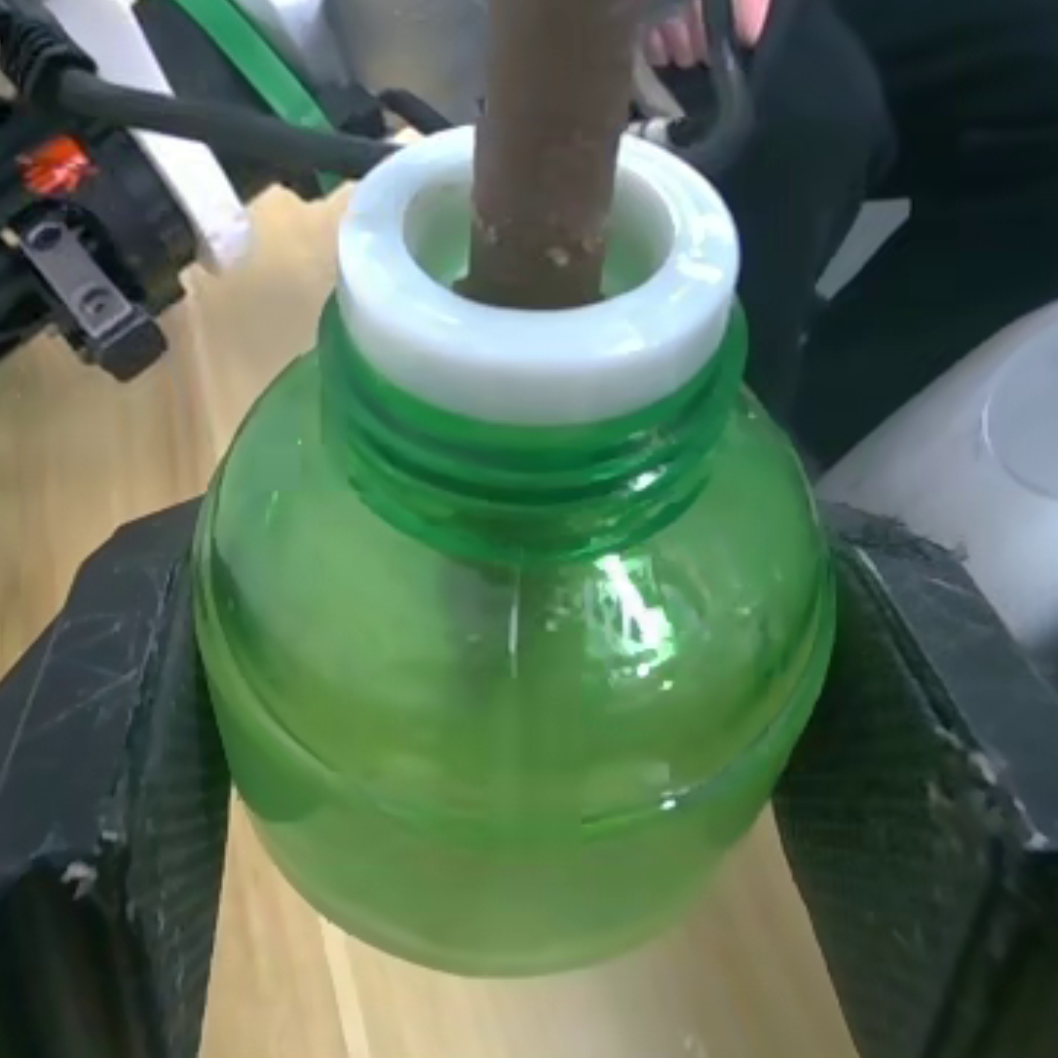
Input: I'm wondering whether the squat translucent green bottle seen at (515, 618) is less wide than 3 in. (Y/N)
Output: Y.
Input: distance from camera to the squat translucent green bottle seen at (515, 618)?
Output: The squat translucent green bottle seen at (515, 618) sits about 6.3 cm away.
